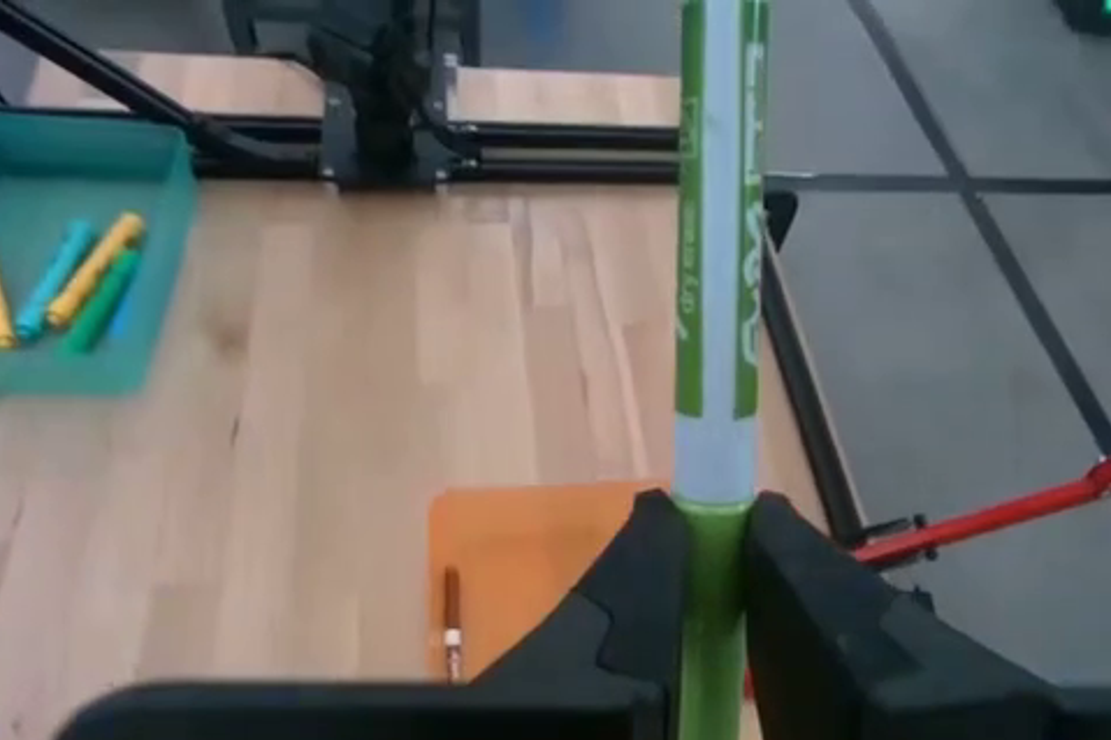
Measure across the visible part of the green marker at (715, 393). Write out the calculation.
Physical size ≈ 1.1 cm
Edges: (676, 393), (757, 395)
Size in the image = √((757 − 676)² + (395 − 393)²) = 81 px
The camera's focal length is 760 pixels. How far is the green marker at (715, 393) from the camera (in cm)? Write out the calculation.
Depth = focal length × physical size ÷ size in the image = 760 × 1.1 ÷ 81 = 10.3 cm
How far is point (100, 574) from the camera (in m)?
0.534
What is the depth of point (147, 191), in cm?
71.5
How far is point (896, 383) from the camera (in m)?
1.886
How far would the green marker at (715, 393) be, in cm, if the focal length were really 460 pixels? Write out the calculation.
Depth = focal length × physical size ÷ size in the image = 460 × 1.1 ÷ 81 = 6.2 cm
